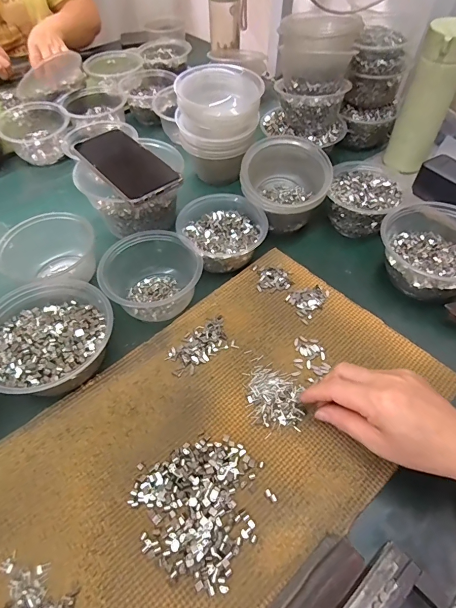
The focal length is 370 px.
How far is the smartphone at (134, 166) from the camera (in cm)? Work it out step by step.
Edge pixels: (74, 145), (181, 179)
Physical size parallel to the image plane ~ 14.7 cm
Apparent size = sqrt((181 - 74)**2 + (179 - 145)**2) = 112 px
Distance = focal length * physical size / apparent size = 370 * 14.7 / 112 = 48.6 cm
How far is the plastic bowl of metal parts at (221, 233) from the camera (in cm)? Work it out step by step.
Edge pixels: (175, 231), (268, 231)
Physical size parallel to the image plane ~ 12.2 cm
Apparent size = 268 - 175 = 93 px
Distance = focal length * physical size / apparent size = 370 * 12.2 / 93 = 48.5 cm
